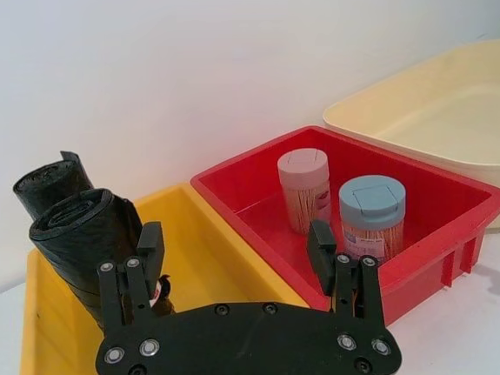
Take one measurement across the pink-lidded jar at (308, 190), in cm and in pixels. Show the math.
True size ~ 4.6 cm
Endpoints: (283, 193), (329, 188)
Size in pixels = sqrt((329 - 283)**2 + (193 - 188)**2) = 46 px
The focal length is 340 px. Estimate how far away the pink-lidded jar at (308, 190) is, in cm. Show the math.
Distance from the camera = focal length * true size / size in pixels = 340 * 4.6 / 46 = 34.0 cm
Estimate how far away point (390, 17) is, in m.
0.53
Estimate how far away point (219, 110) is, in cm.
46.5
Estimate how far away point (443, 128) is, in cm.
49.2
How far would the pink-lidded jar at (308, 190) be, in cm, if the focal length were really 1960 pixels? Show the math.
Distance from the camera = focal length * true size / size in pixels = 1960 * 4.6 / 46 = 196.0 cm
